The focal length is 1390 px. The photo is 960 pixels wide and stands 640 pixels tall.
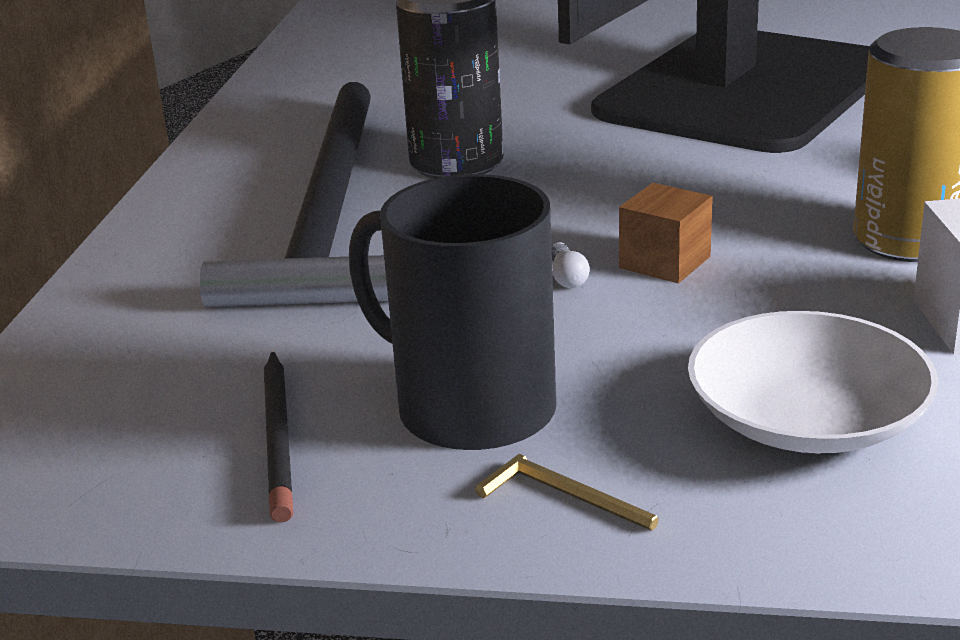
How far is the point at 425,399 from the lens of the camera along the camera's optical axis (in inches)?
26.00

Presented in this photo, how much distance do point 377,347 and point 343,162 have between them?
214mm

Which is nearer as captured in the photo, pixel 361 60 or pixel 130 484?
pixel 130 484

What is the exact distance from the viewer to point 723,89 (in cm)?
104.4

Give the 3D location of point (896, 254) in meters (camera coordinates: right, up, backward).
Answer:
(0.241, 0.038, -0.806)

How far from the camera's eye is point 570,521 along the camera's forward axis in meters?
0.61

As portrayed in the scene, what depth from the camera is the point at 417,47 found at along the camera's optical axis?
2.968 ft

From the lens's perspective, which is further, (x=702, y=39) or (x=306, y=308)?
(x=702, y=39)

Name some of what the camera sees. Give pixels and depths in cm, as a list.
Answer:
- pen (277, 441): 66.2 cm
- bowl (812, 380): 69.6 cm

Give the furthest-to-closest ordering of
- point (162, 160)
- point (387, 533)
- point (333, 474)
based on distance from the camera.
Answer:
point (162, 160) → point (333, 474) → point (387, 533)

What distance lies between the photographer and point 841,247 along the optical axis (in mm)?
830

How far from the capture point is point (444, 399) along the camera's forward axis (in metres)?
0.66

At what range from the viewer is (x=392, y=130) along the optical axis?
1.03 m

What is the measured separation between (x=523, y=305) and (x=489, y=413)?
5.6 centimetres

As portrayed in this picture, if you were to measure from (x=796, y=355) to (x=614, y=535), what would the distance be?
0.16 m

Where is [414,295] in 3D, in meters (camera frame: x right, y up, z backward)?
(-0.030, 0.011, -0.634)

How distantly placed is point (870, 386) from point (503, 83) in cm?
51.1

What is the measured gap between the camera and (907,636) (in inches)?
21.73
